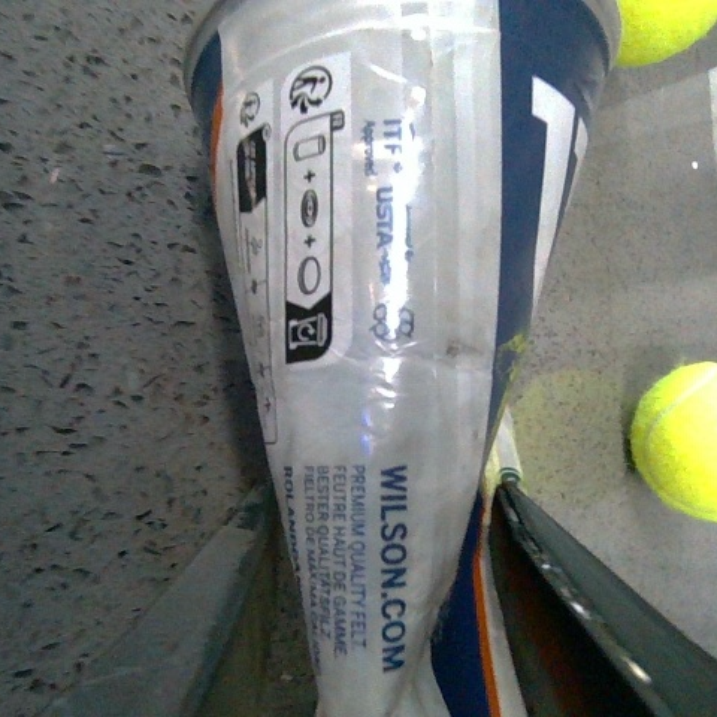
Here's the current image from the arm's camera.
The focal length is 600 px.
How far is the ball @ (716,429) displaced sideways from the gripper fingers? Reply in plain English.
The left/right gap between the gripper fingers and the ball @ (716,429) measures 14.1 centimeters right.
Report the distance the ball @ (716,429) lies ahead of the fingertips along the gripper's heading. Reply in plain English.
The gripper's remaining advance to be level with the ball @ (716,429) is 10.7 centimeters.
